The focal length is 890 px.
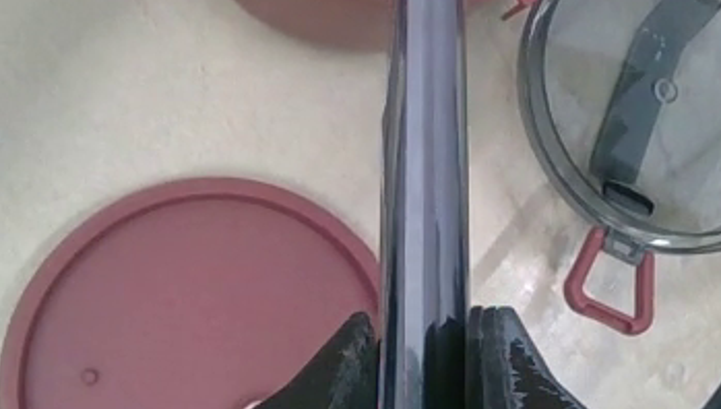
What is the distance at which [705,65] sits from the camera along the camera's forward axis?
15.55 inches

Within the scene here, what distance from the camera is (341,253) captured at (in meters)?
0.363

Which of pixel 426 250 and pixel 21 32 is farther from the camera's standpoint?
pixel 21 32

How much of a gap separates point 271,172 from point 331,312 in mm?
61

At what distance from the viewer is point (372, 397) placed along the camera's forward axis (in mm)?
109

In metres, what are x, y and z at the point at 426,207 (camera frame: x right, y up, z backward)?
(0.011, 0.000, -0.149)

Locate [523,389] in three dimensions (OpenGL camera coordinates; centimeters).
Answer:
(1.9, -2.2, -10.4)

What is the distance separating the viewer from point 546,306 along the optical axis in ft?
1.280

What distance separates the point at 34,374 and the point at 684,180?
0.274 meters

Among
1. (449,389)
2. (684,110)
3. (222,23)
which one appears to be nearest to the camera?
(449,389)

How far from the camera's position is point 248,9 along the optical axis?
0.359 meters

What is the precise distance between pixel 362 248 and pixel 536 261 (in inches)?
3.26

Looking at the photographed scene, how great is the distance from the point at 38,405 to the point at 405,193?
0.751 ft

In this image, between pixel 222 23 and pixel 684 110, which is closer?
pixel 222 23

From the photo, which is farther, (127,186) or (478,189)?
(478,189)

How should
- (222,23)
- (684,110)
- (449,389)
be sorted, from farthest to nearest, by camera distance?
(684,110) > (222,23) > (449,389)

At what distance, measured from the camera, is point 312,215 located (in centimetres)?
35.4

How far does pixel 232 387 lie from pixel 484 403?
261 millimetres

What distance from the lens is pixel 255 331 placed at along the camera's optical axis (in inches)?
13.94

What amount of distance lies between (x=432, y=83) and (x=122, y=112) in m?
0.218

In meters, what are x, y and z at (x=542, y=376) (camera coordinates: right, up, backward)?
(0.023, -0.021, -0.109)

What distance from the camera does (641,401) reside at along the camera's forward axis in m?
0.399

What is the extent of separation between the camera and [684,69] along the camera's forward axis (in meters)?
0.395
